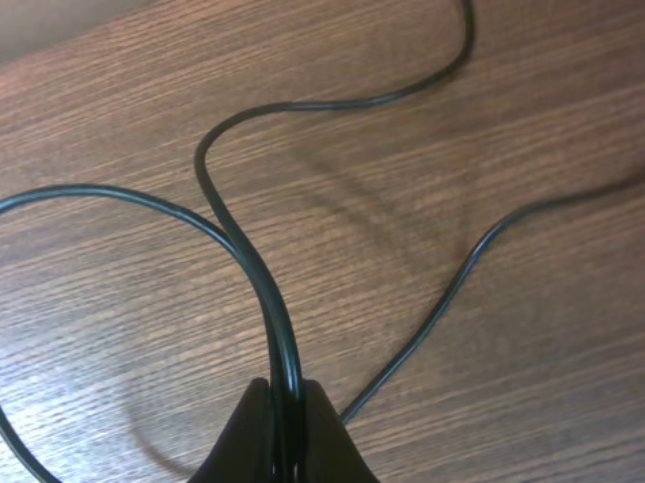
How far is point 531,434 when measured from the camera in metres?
0.158

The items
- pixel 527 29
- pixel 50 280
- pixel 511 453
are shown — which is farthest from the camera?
pixel 527 29

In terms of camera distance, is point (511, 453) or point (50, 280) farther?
point (50, 280)

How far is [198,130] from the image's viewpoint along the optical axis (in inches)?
7.67

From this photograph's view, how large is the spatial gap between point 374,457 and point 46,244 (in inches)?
6.31

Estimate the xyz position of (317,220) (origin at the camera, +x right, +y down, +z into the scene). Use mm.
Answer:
(-3, -9, 181)

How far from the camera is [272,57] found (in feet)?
0.666

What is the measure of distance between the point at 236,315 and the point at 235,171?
0.203 ft

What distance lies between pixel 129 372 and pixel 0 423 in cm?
5.6

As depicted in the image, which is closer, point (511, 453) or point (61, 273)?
point (511, 453)

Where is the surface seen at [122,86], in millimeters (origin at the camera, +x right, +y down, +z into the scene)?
(-96, -75, 203)

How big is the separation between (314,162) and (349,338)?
75 millimetres

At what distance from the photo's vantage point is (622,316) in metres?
0.167

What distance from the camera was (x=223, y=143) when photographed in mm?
192

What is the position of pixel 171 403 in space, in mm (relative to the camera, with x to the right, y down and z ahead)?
(-58, 62, 164)

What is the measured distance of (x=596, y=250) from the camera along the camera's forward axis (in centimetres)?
17.4

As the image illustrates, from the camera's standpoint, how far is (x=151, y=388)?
166 mm

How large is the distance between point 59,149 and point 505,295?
20.3cm

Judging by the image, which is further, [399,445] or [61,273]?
[61,273]

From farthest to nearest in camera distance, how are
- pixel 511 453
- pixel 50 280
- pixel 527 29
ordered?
pixel 527 29 → pixel 50 280 → pixel 511 453

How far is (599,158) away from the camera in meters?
0.183

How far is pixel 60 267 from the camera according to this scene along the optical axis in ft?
0.593

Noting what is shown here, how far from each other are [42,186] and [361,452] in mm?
177
